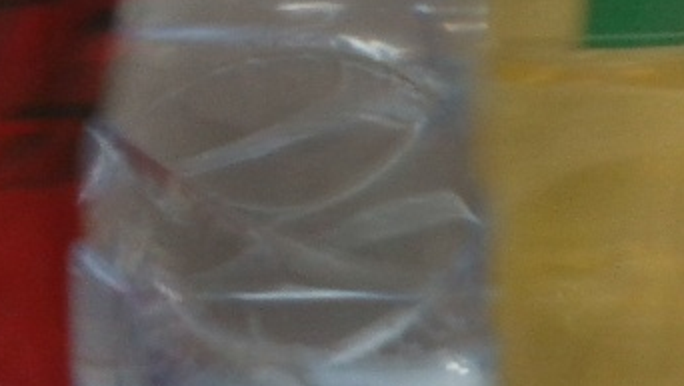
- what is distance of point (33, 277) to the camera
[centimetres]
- 22.8 cm
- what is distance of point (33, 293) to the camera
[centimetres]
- 22.8 cm
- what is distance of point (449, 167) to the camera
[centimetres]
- 22.5 cm
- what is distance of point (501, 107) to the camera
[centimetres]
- 22.2 cm
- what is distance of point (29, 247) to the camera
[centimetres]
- 22.7 cm
